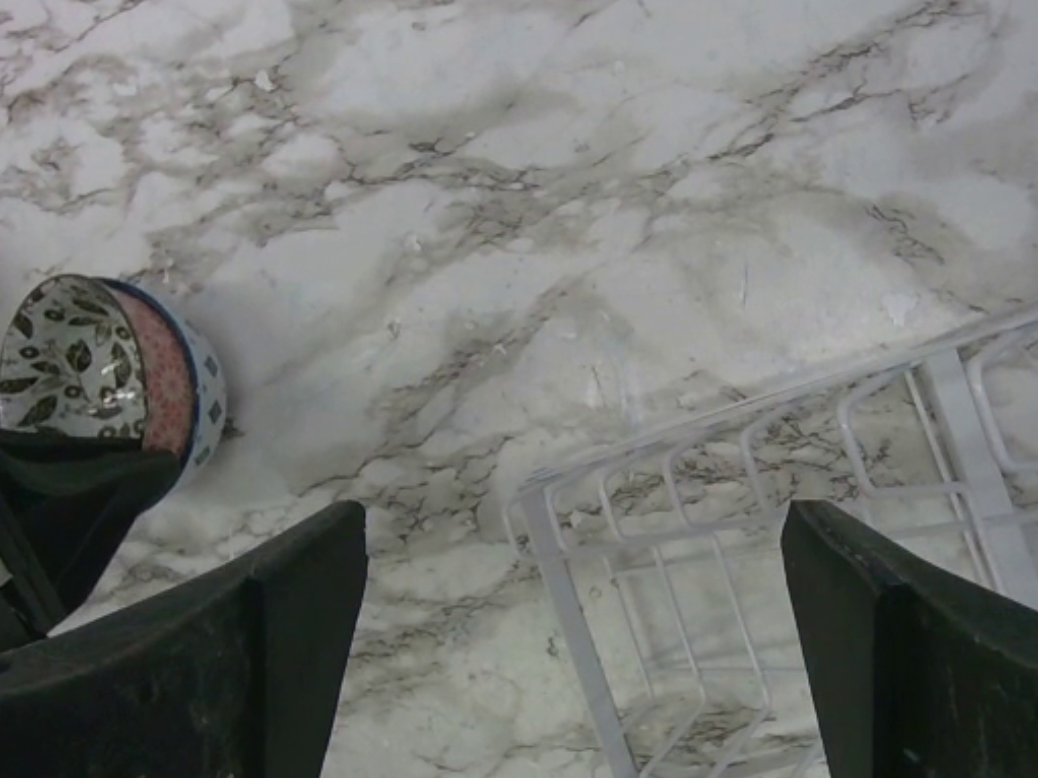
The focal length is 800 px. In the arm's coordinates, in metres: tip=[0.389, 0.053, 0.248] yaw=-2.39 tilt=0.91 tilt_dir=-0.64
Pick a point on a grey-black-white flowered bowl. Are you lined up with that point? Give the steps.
Grey-black-white flowered bowl: at (72, 380)
Spot straight below the gripper: (702, 460)
Offset right in the picture ≈ -0.312 m
Offset up in the picture ≈ 0.041 m
Picture right, in the arm's axes = (cos(yaw), sin(yaw)) = (cos(-2.39), sin(-2.39)) = (-0.731, -0.683)
Picture up, in the arm's axes = (-sin(yaw), cos(yaw)) = (0.683, -0.731)
Move = offset right * picture right + offset up * picture up = -0.312 * (-0.731, -0.683) + 0.041 * (0.683, -0.731) = (0.256, 0.183) m
New position = tip + move = (0.389, 0.053) + (0.256, 0.183) = (0.645, 0.236) m
Length of the move = sqrt(0.256^2 + 0.183^2) = 0.315 m
Lined up (within 0.02 m)? 0.315 >= 0.02, so no
